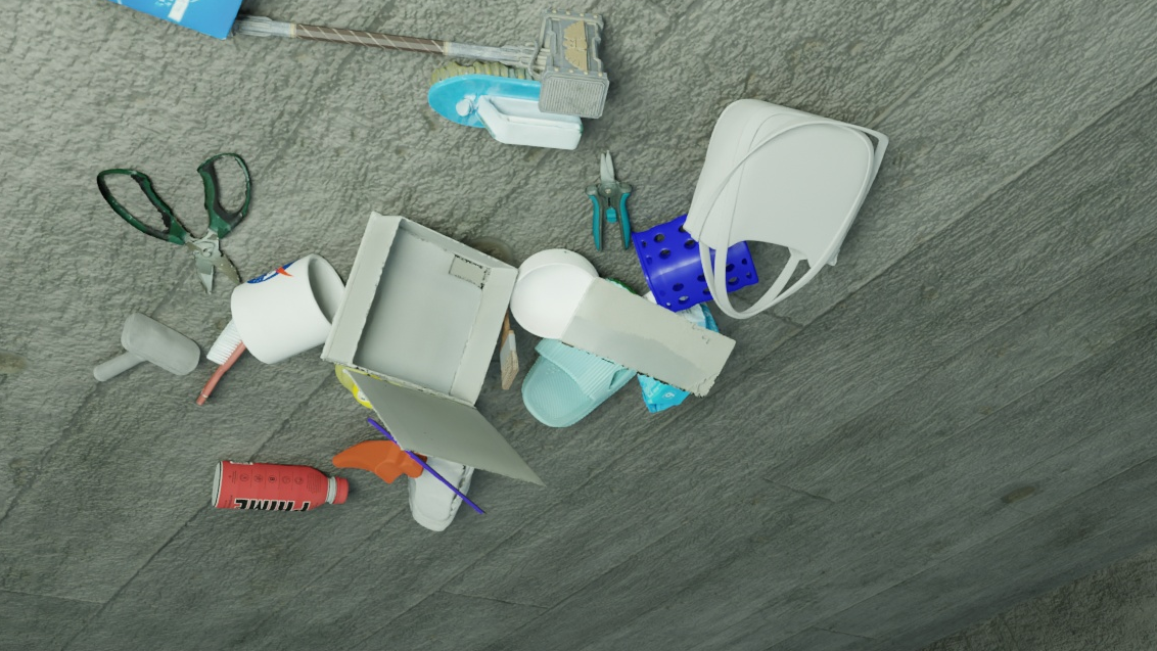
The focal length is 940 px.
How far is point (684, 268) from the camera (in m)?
1.005
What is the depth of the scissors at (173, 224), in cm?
93.3
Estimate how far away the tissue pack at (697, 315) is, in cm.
114.9
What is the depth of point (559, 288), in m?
1.033
